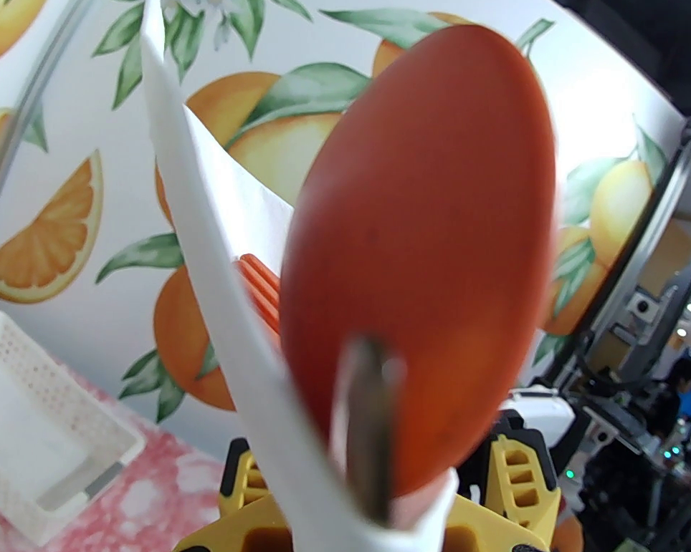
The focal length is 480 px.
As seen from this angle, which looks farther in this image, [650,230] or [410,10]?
[650,230]

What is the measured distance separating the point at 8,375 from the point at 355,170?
69.0cm

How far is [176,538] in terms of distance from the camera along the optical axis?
51.7 centimetres

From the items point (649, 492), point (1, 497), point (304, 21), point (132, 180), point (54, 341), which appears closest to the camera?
point (1, 497)

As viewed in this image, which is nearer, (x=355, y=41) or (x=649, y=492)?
(x=355, y=41)

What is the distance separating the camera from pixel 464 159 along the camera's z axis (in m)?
0.07

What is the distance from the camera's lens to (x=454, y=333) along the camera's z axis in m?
0.06

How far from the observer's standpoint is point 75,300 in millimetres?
721

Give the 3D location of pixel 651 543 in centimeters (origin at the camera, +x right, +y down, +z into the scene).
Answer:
(211.7, 192.4, 241.8)

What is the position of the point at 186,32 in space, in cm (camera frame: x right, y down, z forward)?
(-24.6, -36.7, 63.8)

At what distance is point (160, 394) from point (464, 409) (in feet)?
2.61

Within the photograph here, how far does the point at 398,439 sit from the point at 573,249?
765mm

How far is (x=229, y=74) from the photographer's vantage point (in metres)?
0.66

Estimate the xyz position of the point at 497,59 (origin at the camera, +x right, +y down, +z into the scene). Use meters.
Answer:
(0.024, -0.034, 0.068)

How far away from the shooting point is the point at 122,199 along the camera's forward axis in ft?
2.27

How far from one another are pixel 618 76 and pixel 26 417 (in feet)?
3.44

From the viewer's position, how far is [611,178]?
70.6 cm

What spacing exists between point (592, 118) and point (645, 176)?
0.483 feet

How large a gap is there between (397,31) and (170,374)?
25.60 inches

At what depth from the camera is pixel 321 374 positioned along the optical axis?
0.245 feet

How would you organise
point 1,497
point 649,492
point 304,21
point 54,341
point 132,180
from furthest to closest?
point 649,492, point 54,341, point 132,180, point 304,21, point 1,497

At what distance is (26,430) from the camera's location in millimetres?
497

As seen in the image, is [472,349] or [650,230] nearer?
[472,349]
